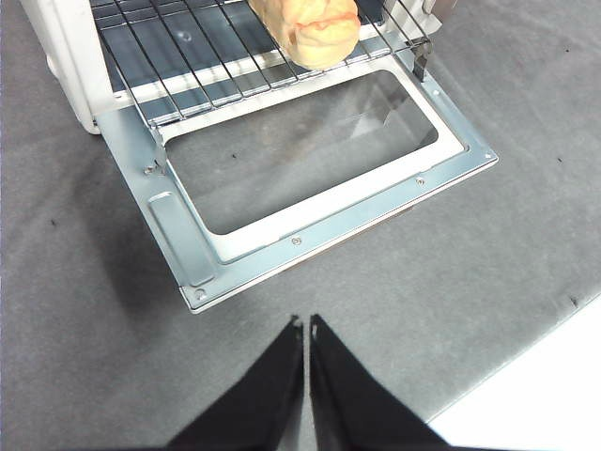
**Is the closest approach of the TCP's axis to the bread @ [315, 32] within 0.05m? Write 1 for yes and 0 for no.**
0

